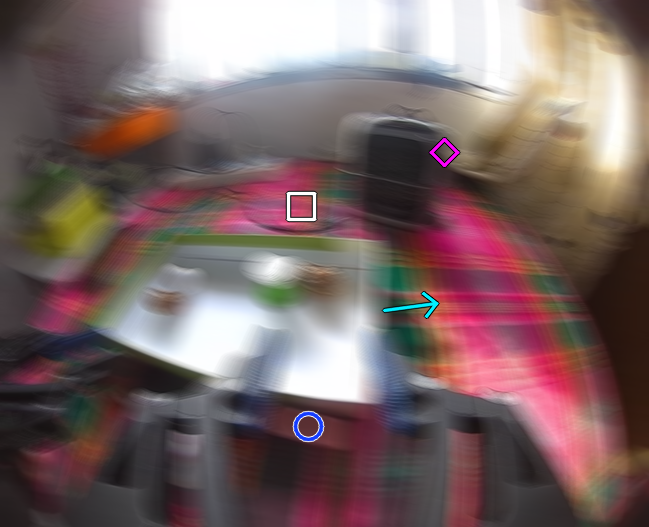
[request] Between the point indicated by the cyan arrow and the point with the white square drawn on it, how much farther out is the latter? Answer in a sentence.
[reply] Depth difference is 144 millimeters.
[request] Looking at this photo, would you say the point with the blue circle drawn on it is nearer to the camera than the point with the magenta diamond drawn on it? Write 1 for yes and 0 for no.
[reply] 1
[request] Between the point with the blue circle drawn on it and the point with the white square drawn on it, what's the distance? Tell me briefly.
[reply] Best guess: 294 millimeters.
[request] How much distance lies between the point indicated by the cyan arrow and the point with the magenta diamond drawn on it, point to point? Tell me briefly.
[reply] Somewhere around 155 millimeters.
